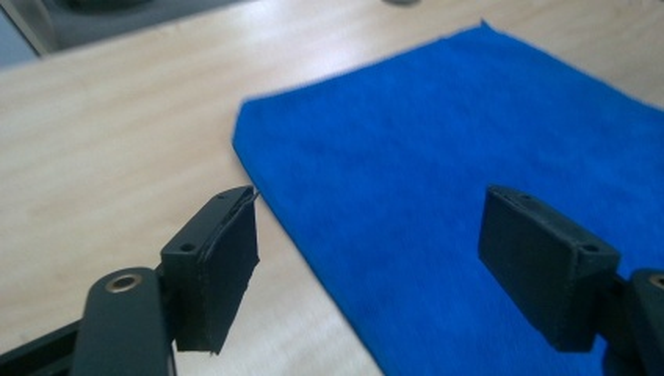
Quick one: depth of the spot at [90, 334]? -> Depth: 0.050 m.
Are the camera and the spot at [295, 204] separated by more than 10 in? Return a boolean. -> False
